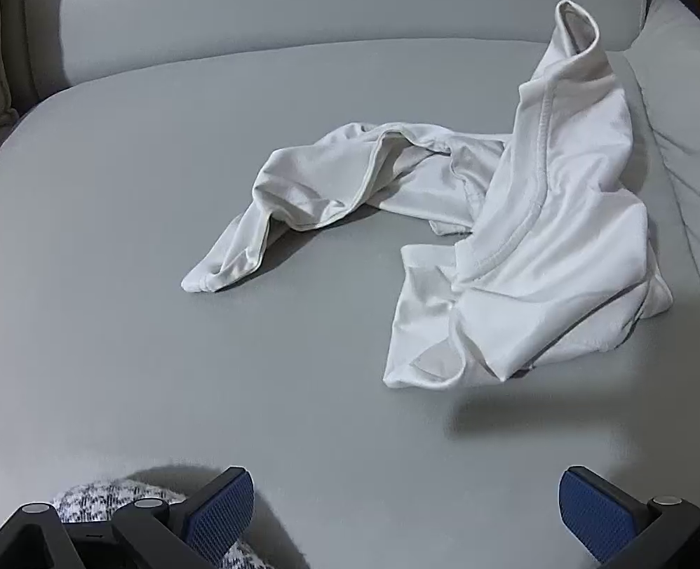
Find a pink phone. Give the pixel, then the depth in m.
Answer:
The camera can't see the pink phone from here.
Is the spot at pixel [339, 493] nearer the camera than the grey sofa seat at [128, 311] is?
Answer:
Yes
How far away does the crumpled white garment at [499, 234] sit from the point where this was shot, in m?
Answer:
Approx. 0.344 m
What depth would a depth sensor at the camera report for the spot at pixel [543, 133], in m?
Answer:
Approx. 0.351 m
